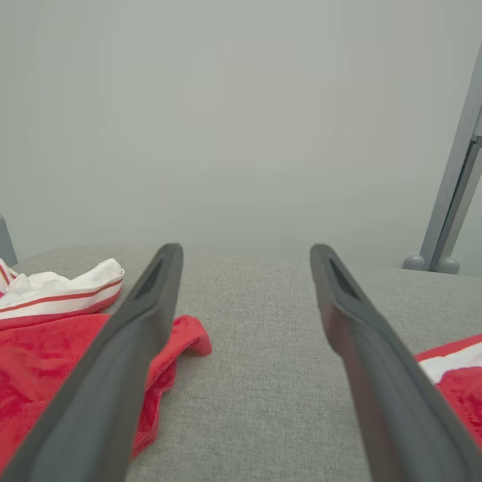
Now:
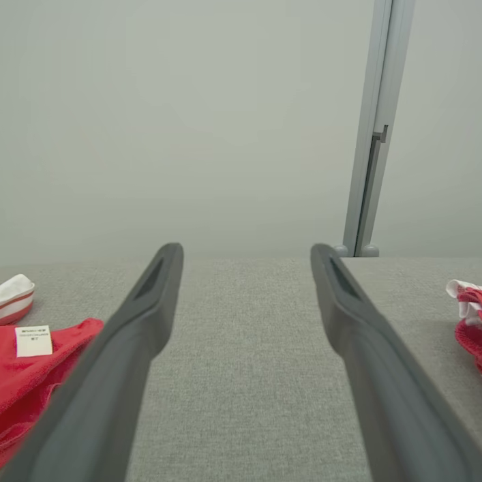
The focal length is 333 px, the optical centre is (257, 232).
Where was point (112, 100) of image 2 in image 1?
[196, 83]
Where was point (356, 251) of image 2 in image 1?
[433, 264]
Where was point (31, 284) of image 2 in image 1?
[121, 270]
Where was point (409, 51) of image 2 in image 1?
out of view
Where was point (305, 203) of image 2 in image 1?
[384, 206]
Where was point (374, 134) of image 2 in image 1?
[473, 138]
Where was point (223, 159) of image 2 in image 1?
[302, 152]
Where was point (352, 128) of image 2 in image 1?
[449, 129]
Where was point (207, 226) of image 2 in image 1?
[276, 221]
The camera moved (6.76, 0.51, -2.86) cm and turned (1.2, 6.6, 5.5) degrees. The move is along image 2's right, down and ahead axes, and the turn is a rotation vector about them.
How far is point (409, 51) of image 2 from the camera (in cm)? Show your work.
Match in image 1: out of view, so can't triangulate
Depth by eye ≈ 59.5 cm
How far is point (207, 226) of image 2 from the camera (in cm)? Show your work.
Match in image 1: (276, 221)
Lens distortion: small
Corrected for the turn = (276, 221) rotated by (-1.2, -6.6, -5.5) degrees = (237, 228)
Shift in x = 237 − 207 = 30 px
Pixels from centre = 237 − 257 = -20 px
Depth = (focal length × move right − pixels from centre × move ahead) ÷ shift = (333 × 6.76 − (-20) × (-2.86)) ÷ 30 = (2251.08 − 57.2) ÷ 30 = 2193.88 ÷ 30 = 73.1 cm
